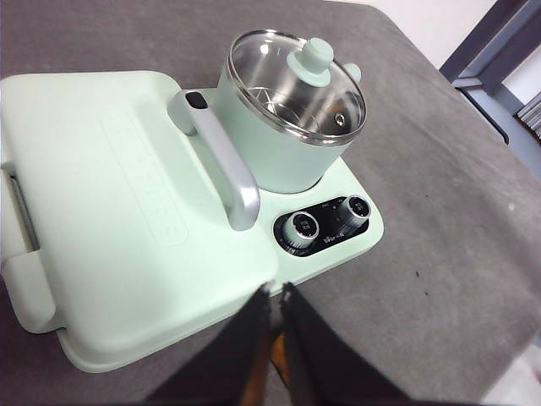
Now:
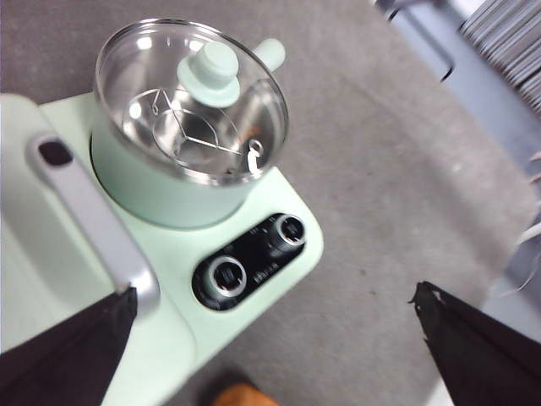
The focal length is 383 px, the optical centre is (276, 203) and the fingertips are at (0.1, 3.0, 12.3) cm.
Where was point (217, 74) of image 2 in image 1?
[318, 58]
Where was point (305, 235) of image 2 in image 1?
[369, 216]
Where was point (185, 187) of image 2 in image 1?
[284, 140]
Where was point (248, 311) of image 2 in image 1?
[318, 262]
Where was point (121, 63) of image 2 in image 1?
[246, 57]
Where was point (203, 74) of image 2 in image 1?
[307, 59]
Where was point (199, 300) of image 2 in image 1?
[278, 242]
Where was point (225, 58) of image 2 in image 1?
[325, 49]
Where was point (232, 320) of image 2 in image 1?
[305, 265]
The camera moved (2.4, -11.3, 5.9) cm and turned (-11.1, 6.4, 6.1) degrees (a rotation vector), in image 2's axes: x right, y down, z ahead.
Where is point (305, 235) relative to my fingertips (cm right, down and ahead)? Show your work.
Same point in image 1: (369, 216)
Lens distortion: small
Corrected for the turn = (369, 216) rotated by (11.1, -6.4, -6.1) degrees = (323, 134)
Parallax in y = 134 - 235 = -101 px
Pixels from centre = 134 - 203 = -69 px
Depth = (focal length × move down - pixels from centre × move ahead) / parallax = (383 × (-11.3) - (-69) × 5.9) / (-101) = (-4327.9 - (-407.1)) / (-101) = -3920.8 / (-101) = 38.8 cm
Right of the camera = (x - centre x) × depth / focal length = (305 - 276) × 38.8 / 383 = 2.9 cm
Down from the camera = (y - centre y) × depth / focal length = (235 - 203) × 38.8 / 383 = 3.2 cm
Offset = (right, down, depth) - fingertips = (2.9, 3.2, 38.8) - (0.1, 3.0, 12.3) = (2.8, 0.2, 26.5) cm
Would closing now pinch that exact spot? no
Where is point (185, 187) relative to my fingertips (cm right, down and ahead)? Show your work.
Same point in image 1: (284, 140)
Lens distortion: small
Corrected for the turn = (284, 140) rotated by (11.1, -6.4, -6.1) degrees = (229, 62)
Parallax in y = 62 - 187 = -125 px
Pixels from centre = 62 - 203 = -141 px
Depth = (focal length × move down - pixels from centre × move ahead) / parallax = (383 × (-11.3) - (-141) × 5.9) / (-125) = (-4327.9 - (-831.9)) / (-125) = -3496 / (-125) = 28.0 cm
Right of the camera = (x - centre x) × depth / focal length = (185 - 276) × 28.0 / 383 = -6.7 cm
Down from the camera = (y - centre y) × depth / focal length = (187 - 203) × 28.0 / 383 = -1.2 cm
Offset = (right, down, depth) - fingertips = (-6.7, -1.2, 28.0) - (0.1, 3.0, 12.3) = (-6.8, -4.2, 15.7) cm
Would closing now pinch that exact spot? no
